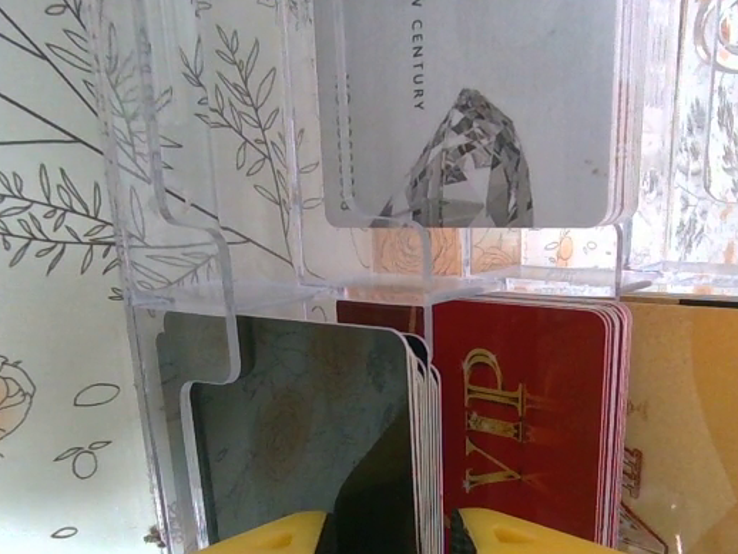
- From the viewpoint of someone facing the lens, which side is the orange-tan card near (710, 437) on when compared to the credit cards near (554, 452), left or right?
= left
- If the robot kept only the right half of the image, would the credit cards near (554, 452) still be visible?
= yes
- To centre the orange-tan card near (710, 437) by extending the frame, which side should I extend, right or left?
= right
